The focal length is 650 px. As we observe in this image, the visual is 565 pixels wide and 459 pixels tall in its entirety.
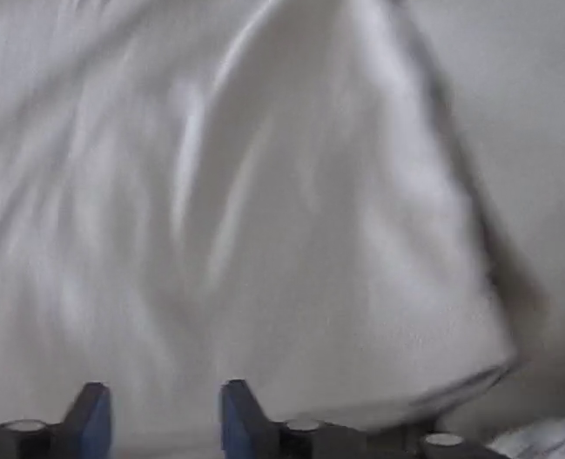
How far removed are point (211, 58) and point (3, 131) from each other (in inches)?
4.48

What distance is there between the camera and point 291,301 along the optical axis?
21.8 centimetres

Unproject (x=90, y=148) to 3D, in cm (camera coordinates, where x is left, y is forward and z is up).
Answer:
(8.4, 27.7, 3.6)

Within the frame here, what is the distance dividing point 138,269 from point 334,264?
0.074 metres

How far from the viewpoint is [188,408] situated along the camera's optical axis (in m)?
0.210

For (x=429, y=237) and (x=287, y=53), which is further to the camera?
(x=287, y=53)

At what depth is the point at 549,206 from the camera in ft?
0.593

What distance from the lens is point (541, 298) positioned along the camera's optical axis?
0.180 m

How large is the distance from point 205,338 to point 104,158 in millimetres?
100

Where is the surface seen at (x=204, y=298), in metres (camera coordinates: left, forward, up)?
(0.027, 0.227, -0.024)

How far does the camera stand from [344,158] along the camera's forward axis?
9.28 inches

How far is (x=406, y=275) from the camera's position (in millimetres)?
208

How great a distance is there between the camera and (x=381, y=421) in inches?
7.59

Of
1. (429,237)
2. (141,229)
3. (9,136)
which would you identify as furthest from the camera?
(9,136)

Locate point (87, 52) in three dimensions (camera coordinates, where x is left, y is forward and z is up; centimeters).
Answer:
(9.7, 31.0, 9.1)

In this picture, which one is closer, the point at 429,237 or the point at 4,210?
the point at 429,237

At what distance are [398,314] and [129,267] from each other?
103mm

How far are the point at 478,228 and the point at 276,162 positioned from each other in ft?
0.266

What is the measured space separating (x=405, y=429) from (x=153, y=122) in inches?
6.44

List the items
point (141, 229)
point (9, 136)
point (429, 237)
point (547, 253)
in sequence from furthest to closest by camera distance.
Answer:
1. point (9, 136)
2. point (141, 229)
3. point (429, 237)
4. point (547, 253)

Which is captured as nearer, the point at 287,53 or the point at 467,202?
the point at 467,202

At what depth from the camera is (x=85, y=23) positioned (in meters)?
0.322

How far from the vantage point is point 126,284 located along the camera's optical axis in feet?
0.781
